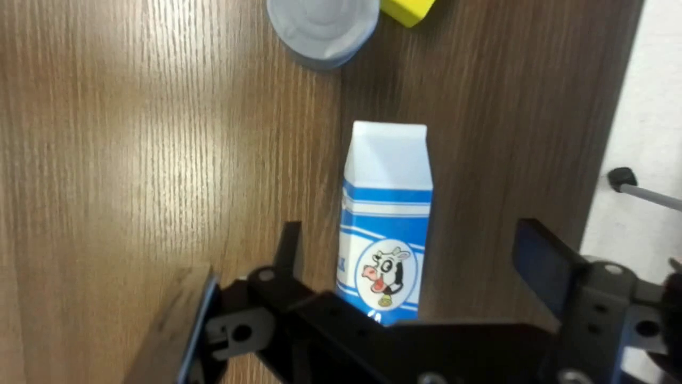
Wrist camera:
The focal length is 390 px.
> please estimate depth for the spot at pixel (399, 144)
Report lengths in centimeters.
21.5
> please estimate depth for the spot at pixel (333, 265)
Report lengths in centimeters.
24.9
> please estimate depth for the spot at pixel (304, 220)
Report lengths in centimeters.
24.0
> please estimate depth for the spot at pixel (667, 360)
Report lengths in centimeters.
11.3
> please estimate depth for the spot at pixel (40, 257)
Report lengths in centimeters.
23.7
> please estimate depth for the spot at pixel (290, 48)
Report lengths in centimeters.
16.4
